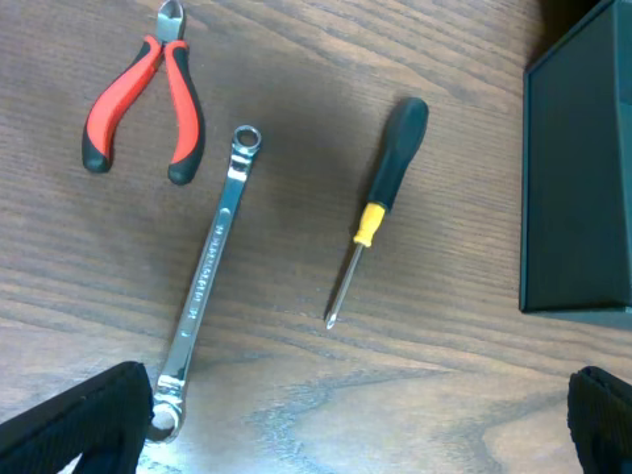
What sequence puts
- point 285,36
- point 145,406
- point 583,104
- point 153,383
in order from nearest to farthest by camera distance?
1. point 145,406
2. point 153,383
3. point 583,104
4. point 285,36

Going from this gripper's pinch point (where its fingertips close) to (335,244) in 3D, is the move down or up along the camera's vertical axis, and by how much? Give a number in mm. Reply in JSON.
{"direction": "up", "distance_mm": 30}

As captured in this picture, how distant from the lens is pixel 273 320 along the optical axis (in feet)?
0.76

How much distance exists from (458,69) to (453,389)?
0.21 metres

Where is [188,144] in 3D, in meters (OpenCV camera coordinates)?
(-0.066, -0.049, 0.234)

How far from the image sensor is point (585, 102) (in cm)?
23.7

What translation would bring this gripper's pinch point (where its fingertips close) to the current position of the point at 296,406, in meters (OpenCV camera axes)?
(-0.019, 0.055, 0.130)

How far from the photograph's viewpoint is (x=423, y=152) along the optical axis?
0.27m

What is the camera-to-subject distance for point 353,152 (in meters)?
0.26

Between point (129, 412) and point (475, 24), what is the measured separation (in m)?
0.33

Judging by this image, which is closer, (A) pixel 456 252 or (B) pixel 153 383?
(B) pixel 153 383

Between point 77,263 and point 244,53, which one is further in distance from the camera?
point 244,53

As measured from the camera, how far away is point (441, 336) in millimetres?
247

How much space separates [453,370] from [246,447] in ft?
0.40

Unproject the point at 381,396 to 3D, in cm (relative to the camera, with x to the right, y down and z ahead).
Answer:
(3.6, 8.9, 23.4)

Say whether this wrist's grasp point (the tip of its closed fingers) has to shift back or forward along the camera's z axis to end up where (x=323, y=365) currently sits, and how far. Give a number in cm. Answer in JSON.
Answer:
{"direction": "forward", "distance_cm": 13.7}

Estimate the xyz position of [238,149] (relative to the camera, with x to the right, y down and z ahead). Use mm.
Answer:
(-41, -48, 239)

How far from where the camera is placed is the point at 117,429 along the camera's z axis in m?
0.09

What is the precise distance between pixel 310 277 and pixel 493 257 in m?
0.12

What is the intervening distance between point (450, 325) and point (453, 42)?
19.8 centimetres

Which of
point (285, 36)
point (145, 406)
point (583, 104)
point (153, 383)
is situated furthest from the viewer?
point (285, 36)

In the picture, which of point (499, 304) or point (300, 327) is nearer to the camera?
point (300, 327)

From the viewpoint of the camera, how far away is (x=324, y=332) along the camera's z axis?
0.24m

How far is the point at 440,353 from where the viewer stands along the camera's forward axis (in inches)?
9.64

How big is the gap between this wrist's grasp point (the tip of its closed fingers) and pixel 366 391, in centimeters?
14.9

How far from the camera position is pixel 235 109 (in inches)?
10.02

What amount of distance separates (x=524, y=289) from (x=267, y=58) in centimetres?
21.6
